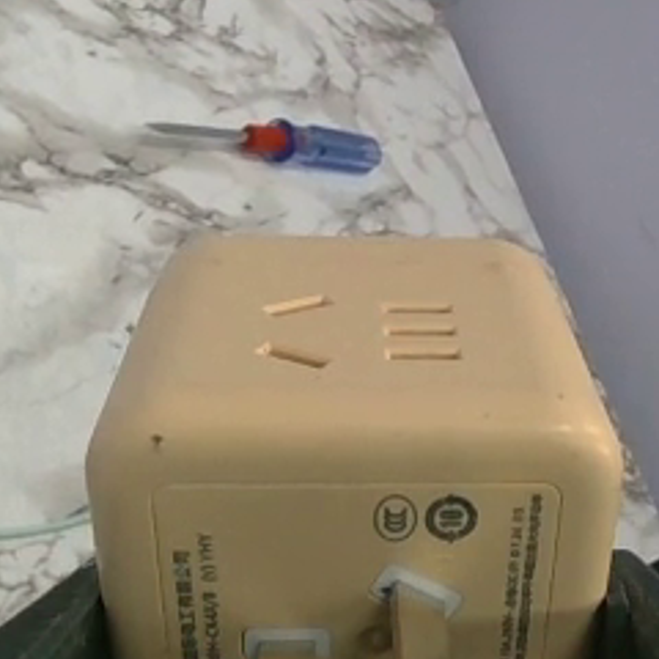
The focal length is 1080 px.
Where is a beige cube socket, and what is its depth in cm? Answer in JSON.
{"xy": [352, 454], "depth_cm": 10.8}
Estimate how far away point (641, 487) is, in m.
0.824
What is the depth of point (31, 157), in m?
0.457
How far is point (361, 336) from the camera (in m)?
0.123
